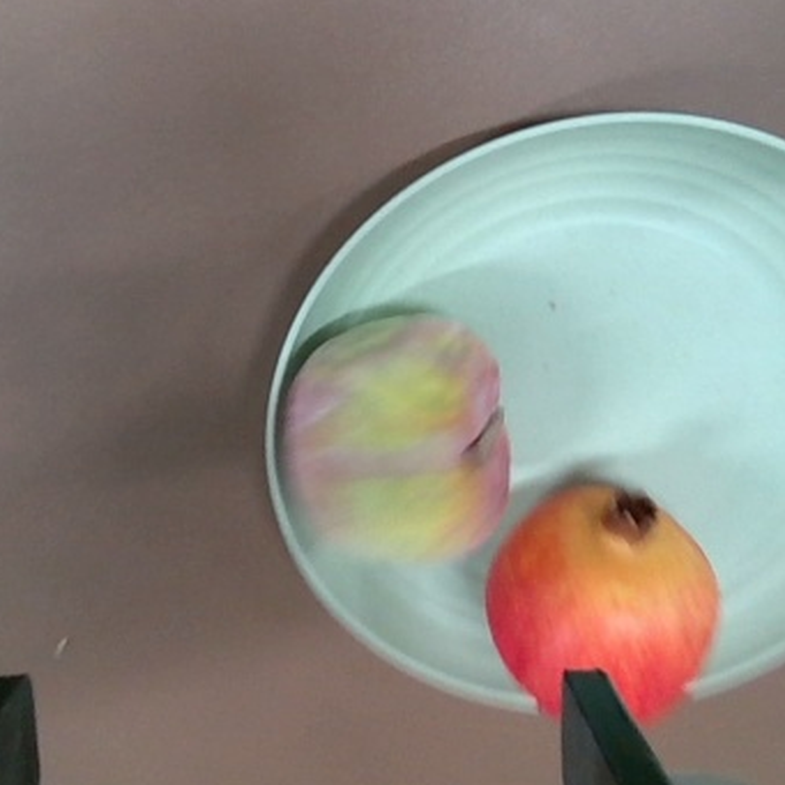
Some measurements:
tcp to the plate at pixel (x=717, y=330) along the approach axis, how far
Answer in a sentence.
The forward distance from the fingertips along the approach axis to the plate at pixel (x=717, y=330) is 144 mm.
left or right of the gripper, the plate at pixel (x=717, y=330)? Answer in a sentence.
The plate at pixel (x=717, y=330) is positioned to the gripper's right.
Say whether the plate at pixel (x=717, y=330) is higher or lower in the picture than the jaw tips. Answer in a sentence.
In the picture, the plate at pixel (x=717, y=330) appears higher than the jaw tips.
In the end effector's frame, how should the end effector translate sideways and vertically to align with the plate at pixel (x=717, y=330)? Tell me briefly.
Move the gripper 134 mm right and 54 mm up.
